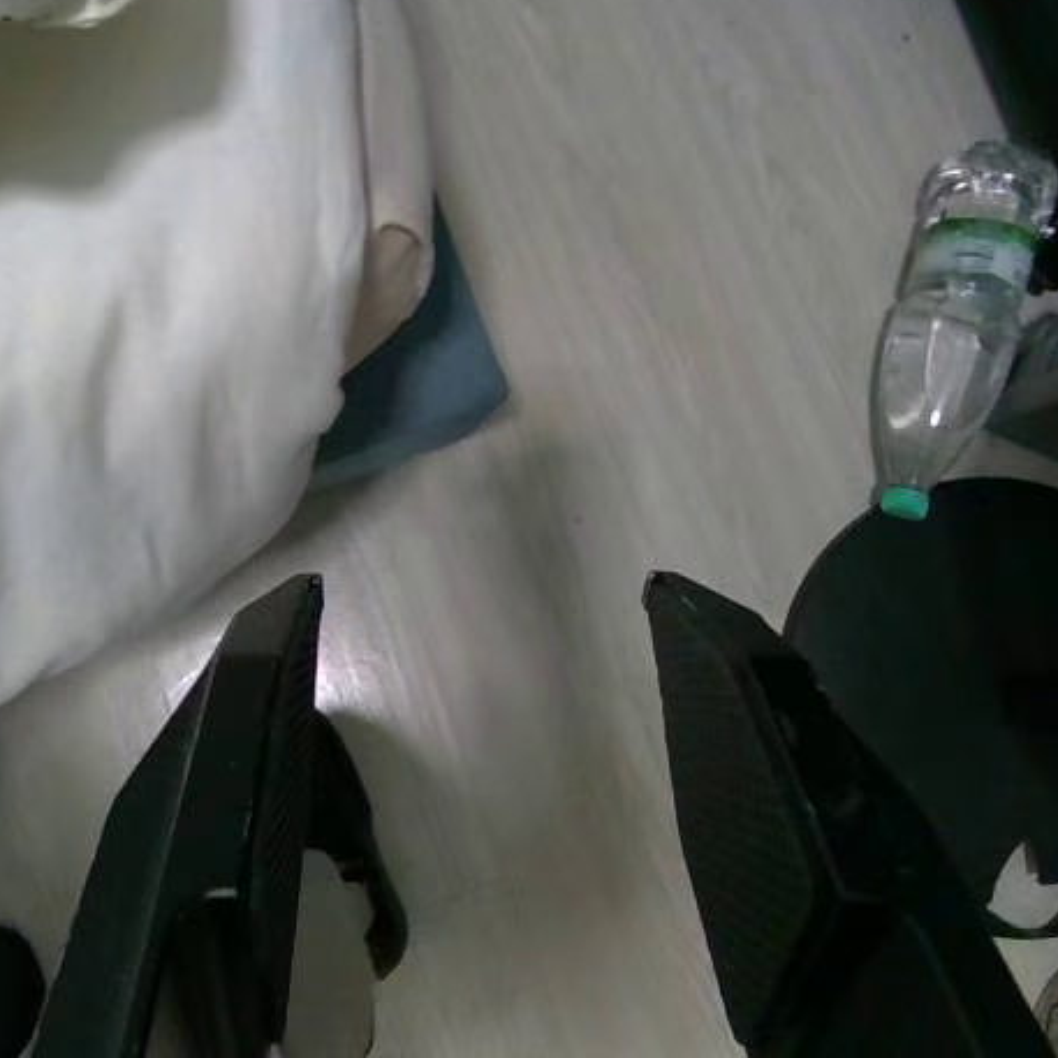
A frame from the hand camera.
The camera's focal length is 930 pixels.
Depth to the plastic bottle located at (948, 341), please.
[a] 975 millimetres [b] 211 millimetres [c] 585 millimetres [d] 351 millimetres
c
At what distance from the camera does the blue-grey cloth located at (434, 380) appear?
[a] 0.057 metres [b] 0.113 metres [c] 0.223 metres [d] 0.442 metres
d
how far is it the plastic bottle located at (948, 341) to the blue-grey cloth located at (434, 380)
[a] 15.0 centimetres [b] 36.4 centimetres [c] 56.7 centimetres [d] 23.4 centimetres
b
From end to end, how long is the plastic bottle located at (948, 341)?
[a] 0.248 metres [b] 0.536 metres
a
